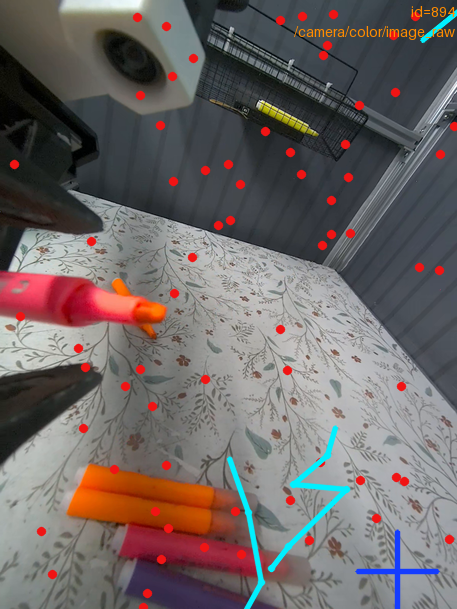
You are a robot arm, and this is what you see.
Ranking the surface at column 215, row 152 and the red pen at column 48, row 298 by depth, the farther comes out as the surface at column 215, row 152.
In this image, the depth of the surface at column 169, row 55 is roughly 3.0in.
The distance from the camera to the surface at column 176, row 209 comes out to 27.2in.
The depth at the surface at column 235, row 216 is 28.3in.
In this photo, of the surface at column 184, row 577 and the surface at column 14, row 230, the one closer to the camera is the surface at column 14, row 230.
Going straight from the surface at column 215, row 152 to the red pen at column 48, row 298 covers 25.4in.
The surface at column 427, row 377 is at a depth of 19.7in.
